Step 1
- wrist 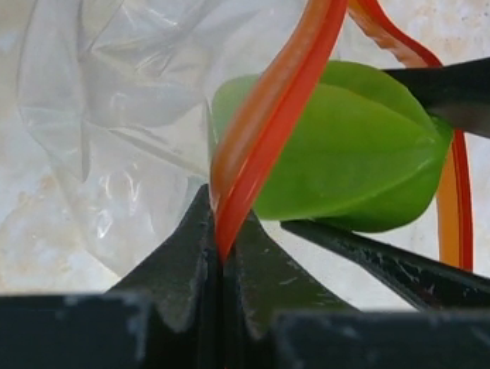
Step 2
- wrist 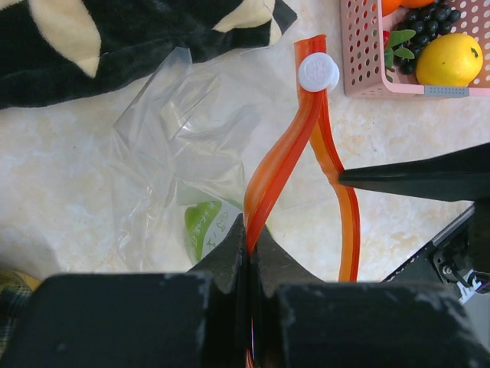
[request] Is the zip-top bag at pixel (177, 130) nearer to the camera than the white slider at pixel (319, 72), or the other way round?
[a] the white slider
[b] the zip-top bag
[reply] a
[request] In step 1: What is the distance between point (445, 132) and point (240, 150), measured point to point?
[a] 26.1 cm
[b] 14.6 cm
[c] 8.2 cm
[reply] c
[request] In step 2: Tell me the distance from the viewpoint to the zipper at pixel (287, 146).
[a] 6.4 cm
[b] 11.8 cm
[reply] b
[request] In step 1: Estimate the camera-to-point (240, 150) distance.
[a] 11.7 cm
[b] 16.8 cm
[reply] a
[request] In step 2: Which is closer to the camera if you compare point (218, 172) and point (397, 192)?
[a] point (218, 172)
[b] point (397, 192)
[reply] b
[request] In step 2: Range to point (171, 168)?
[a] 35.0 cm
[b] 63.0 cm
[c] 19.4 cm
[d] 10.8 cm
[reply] a
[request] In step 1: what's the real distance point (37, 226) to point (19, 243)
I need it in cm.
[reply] 1.5 cm.
